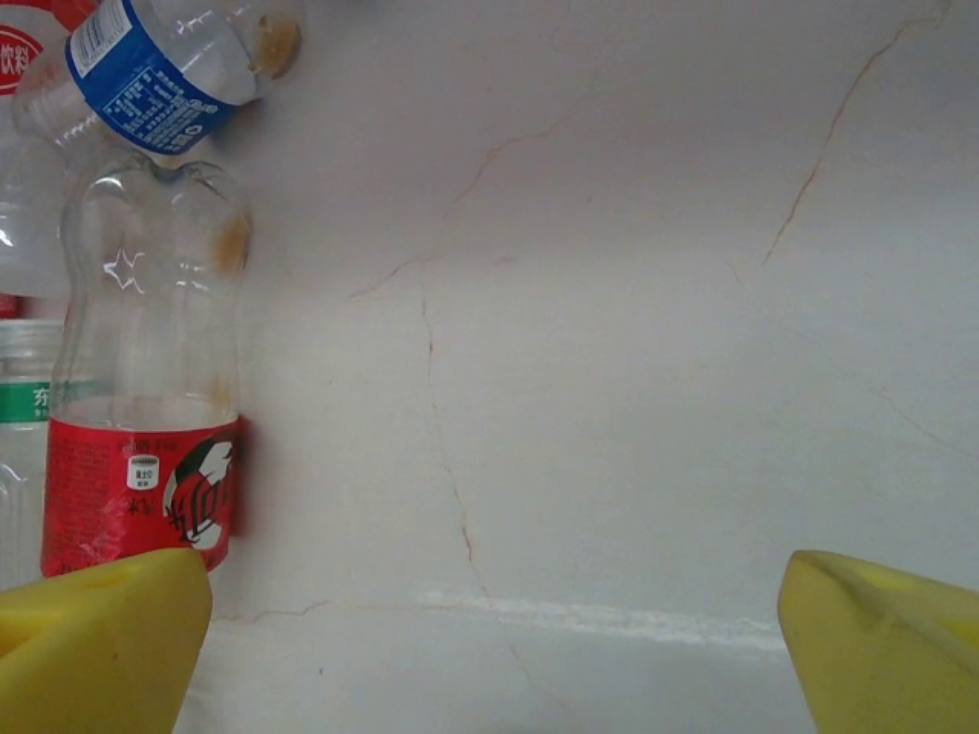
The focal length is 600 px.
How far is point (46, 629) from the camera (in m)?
0.068
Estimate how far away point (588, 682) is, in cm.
21.1
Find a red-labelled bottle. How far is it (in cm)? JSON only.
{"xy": [146, 444], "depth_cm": 22.2}
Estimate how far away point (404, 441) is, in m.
0.240
